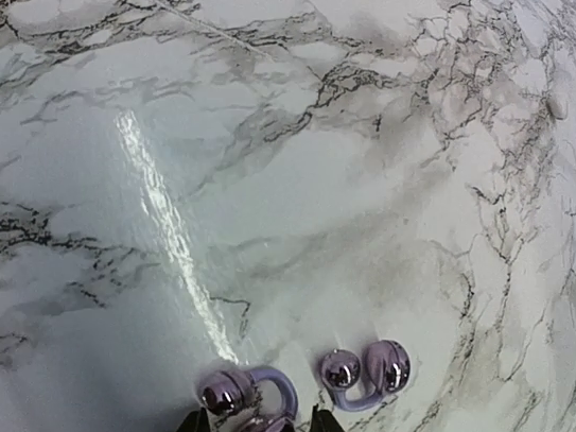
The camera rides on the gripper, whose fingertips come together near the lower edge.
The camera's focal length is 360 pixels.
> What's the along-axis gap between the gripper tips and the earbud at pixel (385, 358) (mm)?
For the fingertips to be even with the earbud at pixel (385, 358), the arm must advance 16mm.
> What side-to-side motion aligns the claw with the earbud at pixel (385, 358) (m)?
The left/right gap between the gripper fingers and the earbud at pixel (385, 358) measures 0.039m to the right.
